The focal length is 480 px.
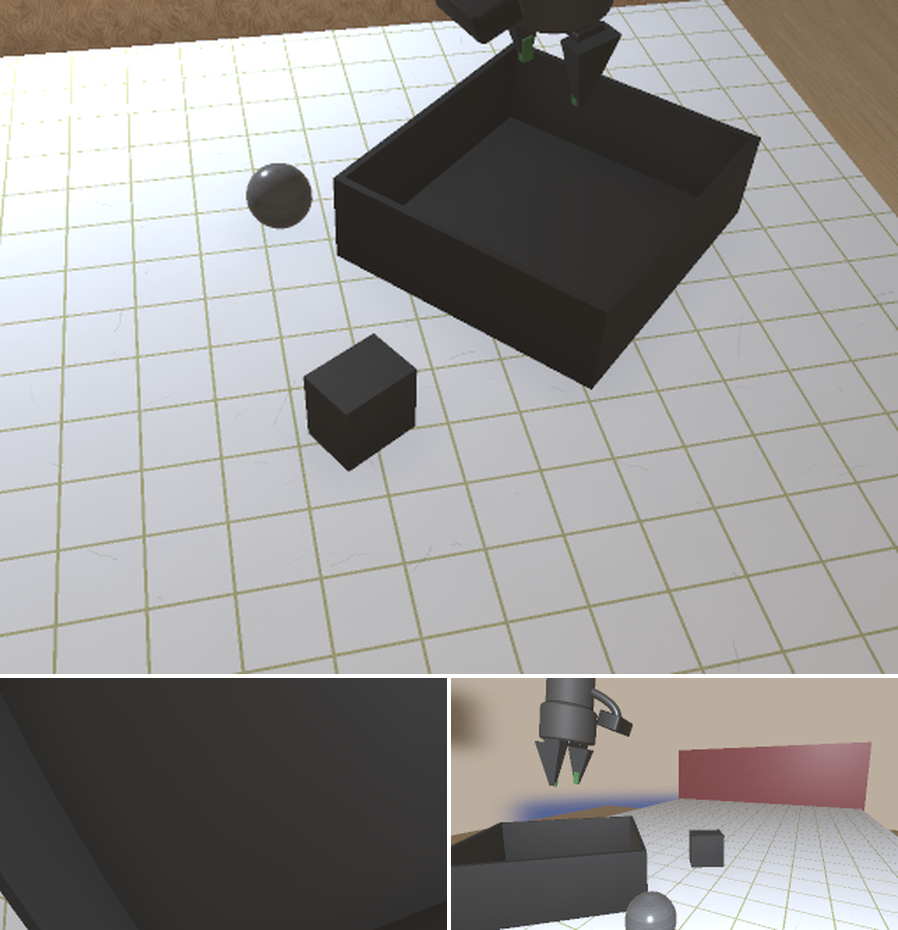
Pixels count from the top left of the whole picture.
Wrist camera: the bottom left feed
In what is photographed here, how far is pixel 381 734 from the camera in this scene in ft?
0.821

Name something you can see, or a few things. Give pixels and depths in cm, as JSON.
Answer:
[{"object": "bin", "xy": [263, 756], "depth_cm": 25.8}]

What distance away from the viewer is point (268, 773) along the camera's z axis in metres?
0.262

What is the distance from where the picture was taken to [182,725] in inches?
9.90

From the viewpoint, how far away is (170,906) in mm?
301

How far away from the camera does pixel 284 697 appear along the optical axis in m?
0.244

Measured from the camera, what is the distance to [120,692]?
9.63 inches
